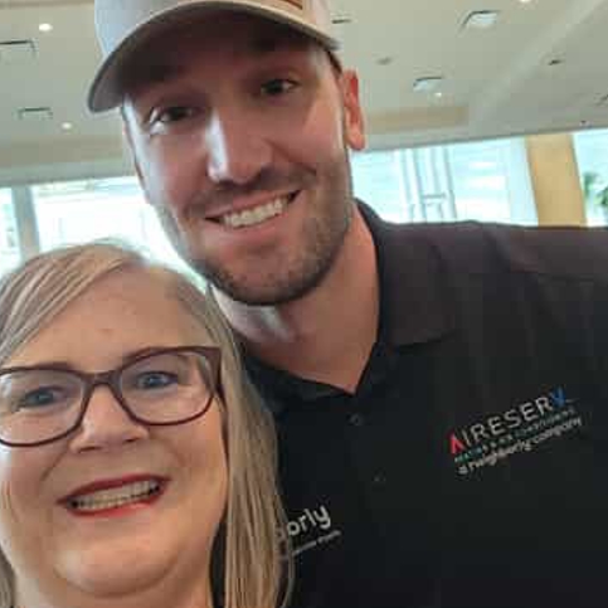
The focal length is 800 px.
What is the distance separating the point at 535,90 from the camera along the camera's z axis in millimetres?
8131

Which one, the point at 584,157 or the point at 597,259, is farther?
the point at 584,157

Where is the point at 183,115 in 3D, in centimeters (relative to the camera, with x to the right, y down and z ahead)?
(-17, -27, 114)

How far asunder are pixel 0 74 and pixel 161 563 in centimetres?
609

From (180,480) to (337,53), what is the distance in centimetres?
73

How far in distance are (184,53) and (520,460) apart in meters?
0.77

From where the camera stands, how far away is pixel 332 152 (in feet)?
3.87

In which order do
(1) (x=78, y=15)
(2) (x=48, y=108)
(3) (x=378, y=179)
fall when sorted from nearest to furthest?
(1) (x=78, y=15)
(2) (x=48, y=108)
(3) (x=378, y=179)

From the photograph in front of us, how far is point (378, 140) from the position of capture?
9046 millimetres

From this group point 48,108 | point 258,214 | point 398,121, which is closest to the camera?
point 258,214

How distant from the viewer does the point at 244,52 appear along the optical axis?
111 cm

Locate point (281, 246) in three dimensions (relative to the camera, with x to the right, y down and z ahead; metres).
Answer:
(-0.03, -0.08, 1.12)

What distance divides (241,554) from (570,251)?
71cm

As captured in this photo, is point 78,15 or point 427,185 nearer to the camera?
point 78,15

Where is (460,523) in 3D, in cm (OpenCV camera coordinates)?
(23, 32, 114)

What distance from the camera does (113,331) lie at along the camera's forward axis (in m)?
0.96

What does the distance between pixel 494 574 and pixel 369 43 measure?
6.12 metres

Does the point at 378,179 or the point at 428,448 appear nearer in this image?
the point at 428,448

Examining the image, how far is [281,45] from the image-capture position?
1133 millimetres

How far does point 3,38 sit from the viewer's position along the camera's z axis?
561 cm

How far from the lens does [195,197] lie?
1.15 m

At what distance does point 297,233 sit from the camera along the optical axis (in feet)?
3.72

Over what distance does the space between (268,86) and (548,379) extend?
0.61 m
